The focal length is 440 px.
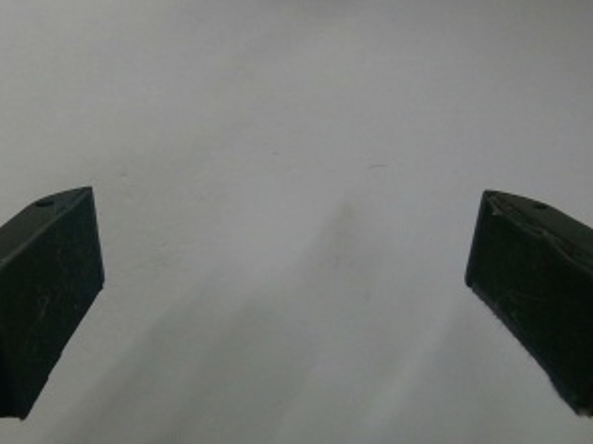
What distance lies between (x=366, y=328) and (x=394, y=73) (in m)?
0.12

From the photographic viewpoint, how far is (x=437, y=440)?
135mm

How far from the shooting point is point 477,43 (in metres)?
0.21

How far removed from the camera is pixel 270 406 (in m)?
0.13

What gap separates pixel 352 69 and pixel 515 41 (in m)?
0.08

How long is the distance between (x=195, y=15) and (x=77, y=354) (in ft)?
0.52

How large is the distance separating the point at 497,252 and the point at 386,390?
6.7 centimetres

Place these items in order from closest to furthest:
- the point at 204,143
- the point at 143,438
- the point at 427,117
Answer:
the point at 143,438 → the point at 204,143 → the point at 427,117

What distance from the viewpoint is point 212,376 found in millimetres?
133

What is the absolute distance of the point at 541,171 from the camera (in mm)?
184

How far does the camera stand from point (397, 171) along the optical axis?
0.573 ft

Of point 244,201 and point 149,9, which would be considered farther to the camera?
point 149,9

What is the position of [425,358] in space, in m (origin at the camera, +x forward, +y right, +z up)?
(0.145, 0.041, -0.044)

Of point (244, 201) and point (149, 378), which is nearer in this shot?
point (149, 378)

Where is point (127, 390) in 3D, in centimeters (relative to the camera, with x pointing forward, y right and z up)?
(12.7, -5.1, -5.1)

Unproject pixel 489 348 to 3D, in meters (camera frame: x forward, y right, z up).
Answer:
(0.150, 0.063, -0.042)

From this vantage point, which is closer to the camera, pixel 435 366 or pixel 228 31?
pixel 435 366

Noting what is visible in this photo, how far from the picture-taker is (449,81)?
0.20 m

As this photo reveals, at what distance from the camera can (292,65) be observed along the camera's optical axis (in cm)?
19.3

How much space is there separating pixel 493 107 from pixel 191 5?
5.71 inches

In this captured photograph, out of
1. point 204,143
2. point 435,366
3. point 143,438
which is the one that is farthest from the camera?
point 204,143

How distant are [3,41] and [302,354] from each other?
0.18 m

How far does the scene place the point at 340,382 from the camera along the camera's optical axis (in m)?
0.14
